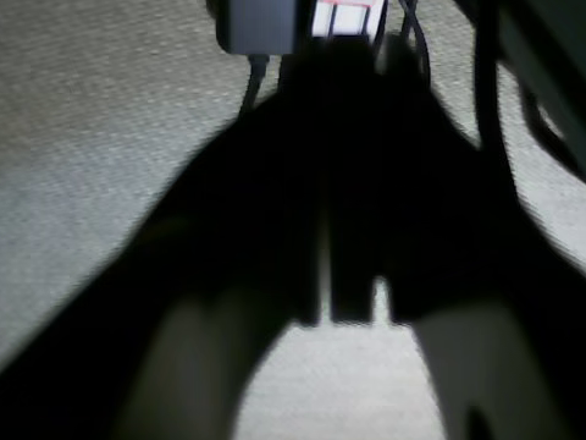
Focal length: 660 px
### which one is more distant the spot at pixel (282, 416) or the spot at pixel (104, 1)
A: the spot at pixel (104, 1) B: the spot at pixel (282, 416)
B: the spot at pixel (282, 416)

### Which has more distance from the camera: the spot at pixel (320, 4) or the spot at pixel (289, 379)?
A: the spot at pixel (320, 4) B: the spot at pixel (289, 379)
B: the spot at pixel (289, 379)

### Depth of the spot at pixel (396, 390) from the viewer?
A: 183.7 centimeters B: 116.7 centimeters C: 289.0 centimeters D: 74.2 centimeters
B: 116.7 centimeters

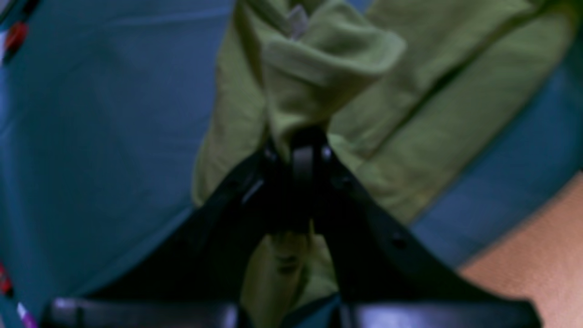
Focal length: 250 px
### which one is more distant the spot at pixel (517, 188) or the spot at pixel (119, 130)
A: the spot at pixel (119, 130) B: the spot at pixel (517, 188)
A: the spot at pixel (119, 130)

### Which has more distance from the camera: the spot at pixel (43, 262) or the spot at pixel (402, 171)?
A: the spot at pixel (43, 262) B: the spot at pixel (402, 171)
A: the spot at pixel (43, 262)

### Depth of the blue table at pixel (91, 114) from the viewer?
A: 16.2 centimeters B: 27.6 centimeters C: 9.5 centimeters D: 5.5 centimeters
B: 27.6 centimeters

